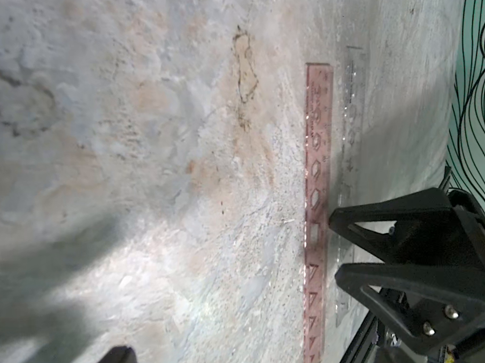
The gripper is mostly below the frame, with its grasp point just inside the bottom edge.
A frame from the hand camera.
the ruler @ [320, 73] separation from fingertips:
5.9 inches
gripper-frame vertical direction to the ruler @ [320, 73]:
up
